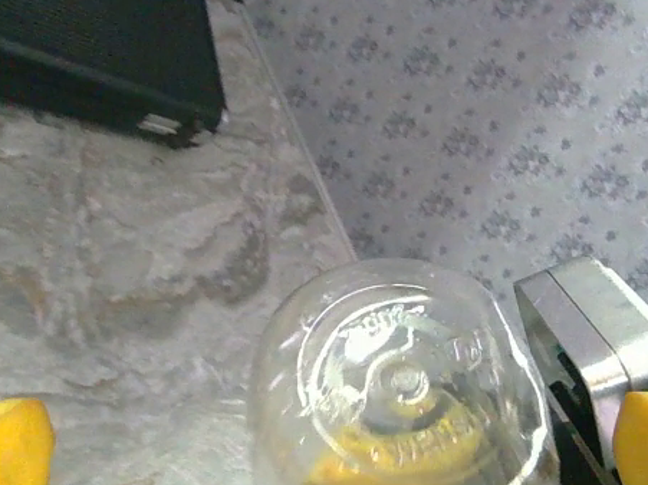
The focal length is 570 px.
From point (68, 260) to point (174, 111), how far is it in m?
0.157

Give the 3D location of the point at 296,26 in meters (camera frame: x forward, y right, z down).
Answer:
(0.795, -0.039, -0.310)

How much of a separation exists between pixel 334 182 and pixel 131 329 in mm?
432

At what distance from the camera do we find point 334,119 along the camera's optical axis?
0.794 metres

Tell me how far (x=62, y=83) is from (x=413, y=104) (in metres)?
0.443

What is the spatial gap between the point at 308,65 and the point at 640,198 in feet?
1.517

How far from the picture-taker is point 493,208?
0.700 m

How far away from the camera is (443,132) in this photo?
0.714m

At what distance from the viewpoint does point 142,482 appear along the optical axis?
411mm

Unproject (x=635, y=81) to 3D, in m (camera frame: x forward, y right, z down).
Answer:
(0.591, 0.333, -0.172)

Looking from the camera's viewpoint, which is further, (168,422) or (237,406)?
(237,406)

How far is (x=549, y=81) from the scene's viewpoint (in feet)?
2.087

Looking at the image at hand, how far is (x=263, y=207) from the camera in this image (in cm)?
62.5

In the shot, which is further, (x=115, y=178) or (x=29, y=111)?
(x=115, y=178)

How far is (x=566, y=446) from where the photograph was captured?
176 mm

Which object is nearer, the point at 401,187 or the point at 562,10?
the point at 562,10

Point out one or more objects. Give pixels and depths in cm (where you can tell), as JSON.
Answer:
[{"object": "clear round-bottomed plastic bottle", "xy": [401, 405]}, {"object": "flat black rectangular case", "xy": [29, 2], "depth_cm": 40.3}]

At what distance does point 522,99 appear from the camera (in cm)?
65.6
